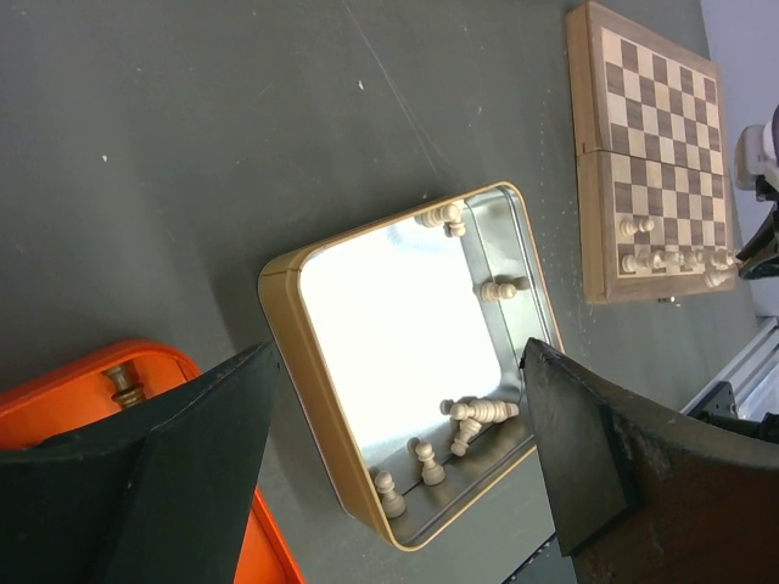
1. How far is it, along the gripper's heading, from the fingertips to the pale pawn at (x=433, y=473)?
approx. 3.4cm
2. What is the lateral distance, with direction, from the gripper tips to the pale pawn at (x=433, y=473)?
right 2.5cm
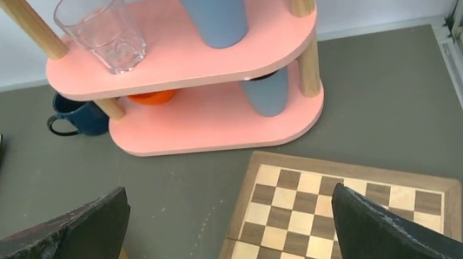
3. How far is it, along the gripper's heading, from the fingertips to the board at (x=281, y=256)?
approx. 9.5cm
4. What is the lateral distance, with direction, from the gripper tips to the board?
right 5.8cm
